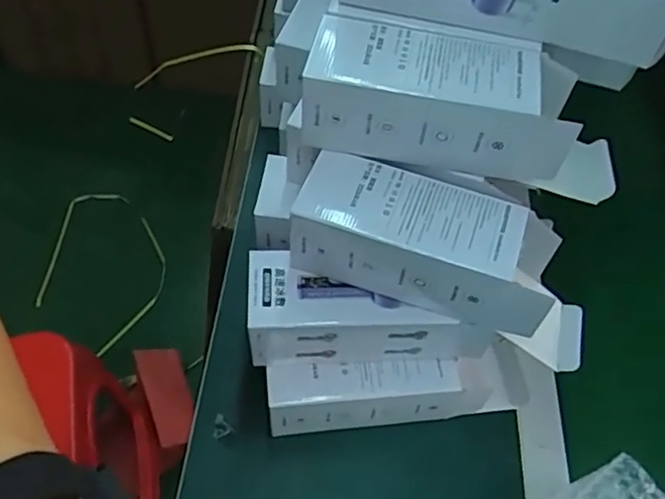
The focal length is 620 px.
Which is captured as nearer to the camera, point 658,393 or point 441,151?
point 441,151

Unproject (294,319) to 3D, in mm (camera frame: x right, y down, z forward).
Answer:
(-29, 53, 476)

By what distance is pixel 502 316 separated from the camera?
0.456 metres

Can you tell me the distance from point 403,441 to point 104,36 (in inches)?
60.99

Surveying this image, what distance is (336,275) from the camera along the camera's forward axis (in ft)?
1.599

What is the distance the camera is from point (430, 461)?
1.871 ft

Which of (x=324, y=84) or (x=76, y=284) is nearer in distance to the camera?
(x=324, y=84)

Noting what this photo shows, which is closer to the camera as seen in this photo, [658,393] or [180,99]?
[658,393]

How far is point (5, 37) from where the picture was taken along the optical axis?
1.756m

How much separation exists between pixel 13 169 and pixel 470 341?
69.72 inches

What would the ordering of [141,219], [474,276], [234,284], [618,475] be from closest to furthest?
[474,276] → [618,475] → [234,284] → [141,219]

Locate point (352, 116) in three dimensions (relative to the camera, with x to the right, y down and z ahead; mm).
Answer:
(14, -95, 448)

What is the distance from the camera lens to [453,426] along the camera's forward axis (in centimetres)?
58.1

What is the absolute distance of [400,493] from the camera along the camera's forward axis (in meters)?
0.556

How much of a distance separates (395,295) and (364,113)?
140 mm

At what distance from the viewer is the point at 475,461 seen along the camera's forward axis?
57.0 centimetres

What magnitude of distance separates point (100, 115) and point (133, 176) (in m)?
0.229

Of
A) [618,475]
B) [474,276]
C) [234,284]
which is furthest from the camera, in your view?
[234,284]

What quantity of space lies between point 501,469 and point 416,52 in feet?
1.215

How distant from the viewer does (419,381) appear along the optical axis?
52.4cm

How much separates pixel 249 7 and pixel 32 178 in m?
0.837

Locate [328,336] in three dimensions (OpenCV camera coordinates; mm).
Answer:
(-3, 68, 488)

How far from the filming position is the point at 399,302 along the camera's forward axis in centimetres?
48.3
